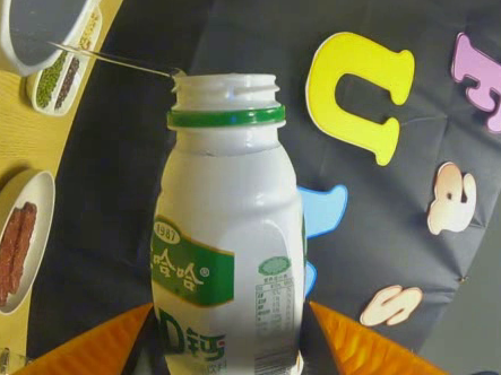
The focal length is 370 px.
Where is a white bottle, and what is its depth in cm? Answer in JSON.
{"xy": [230, 203], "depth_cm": 10.2}
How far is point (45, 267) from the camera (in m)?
0.752
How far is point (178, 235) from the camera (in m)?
0.105
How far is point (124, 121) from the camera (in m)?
0.776
